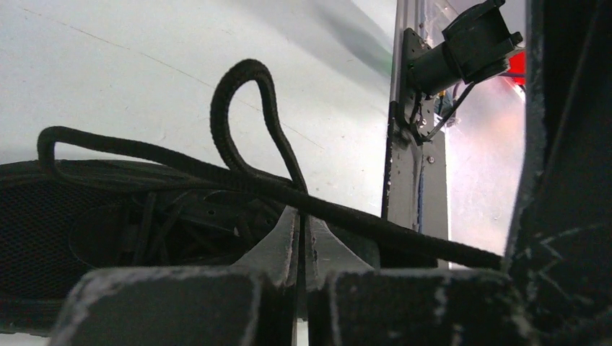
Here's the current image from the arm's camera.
am i right that point <198, 218> is further from camera than point <9, 107>
no
quick check: point <63, 261> or point <142, 64> closer to cam?
point <63, 261>
which is nearer, point <199, 94> or point <421, 40>
point <199, 94>
How far from the camera would you say point <473, 236> is (mm)?
464 mm
how far point <473, 236> from point <198, 218>
I need it in mm.
439 mm
